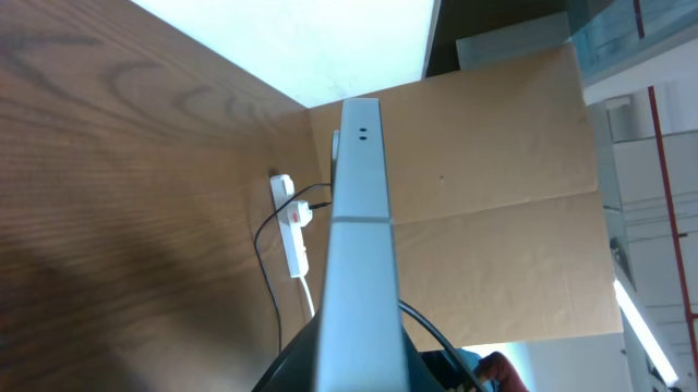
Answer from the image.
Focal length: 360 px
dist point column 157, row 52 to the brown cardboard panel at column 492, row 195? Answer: 0.900 m.
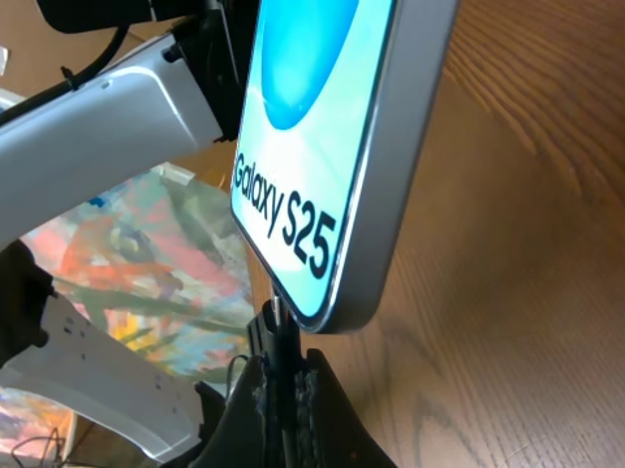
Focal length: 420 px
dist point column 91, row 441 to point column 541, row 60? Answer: 1.585 m.
